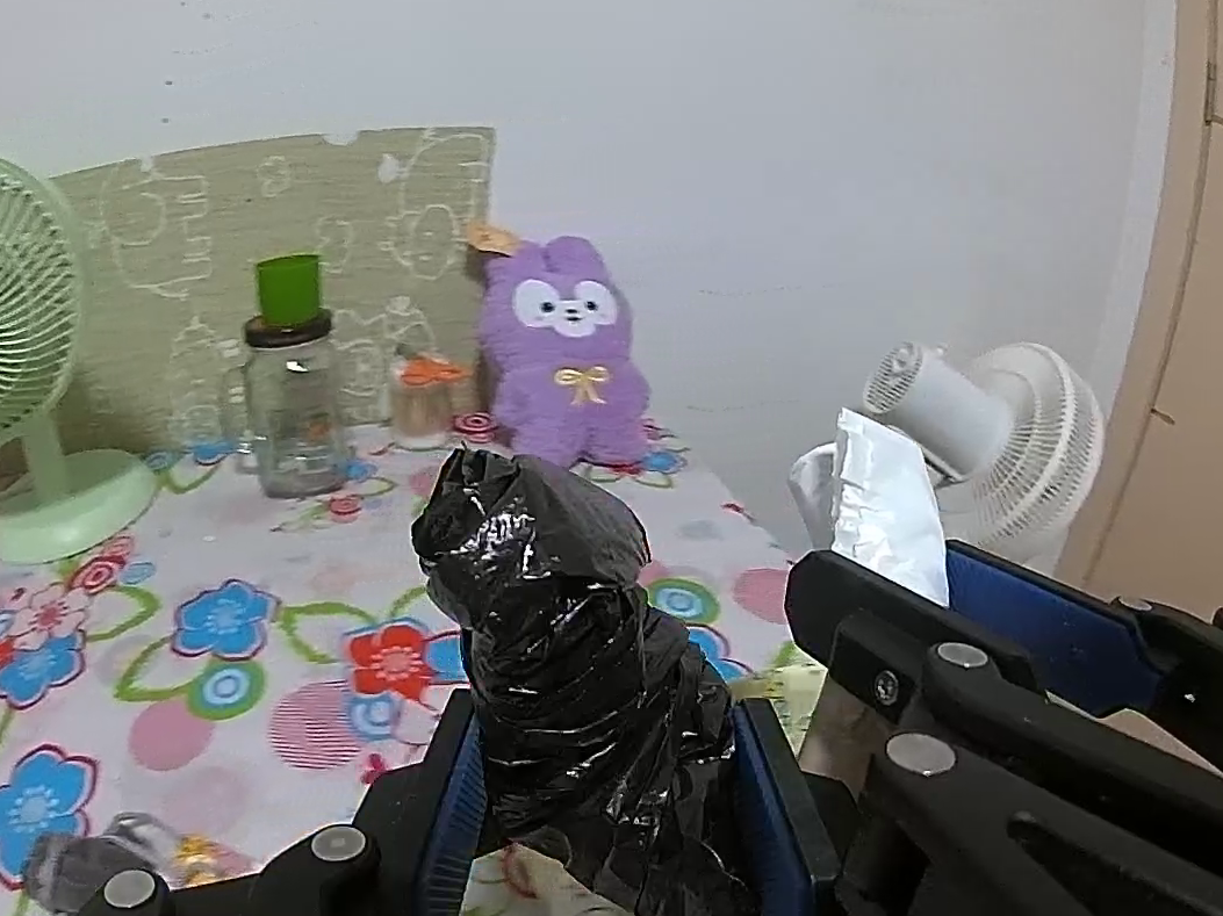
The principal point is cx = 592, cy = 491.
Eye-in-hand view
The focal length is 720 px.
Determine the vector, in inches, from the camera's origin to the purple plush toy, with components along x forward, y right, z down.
[22.9, -1.6, -6.8]
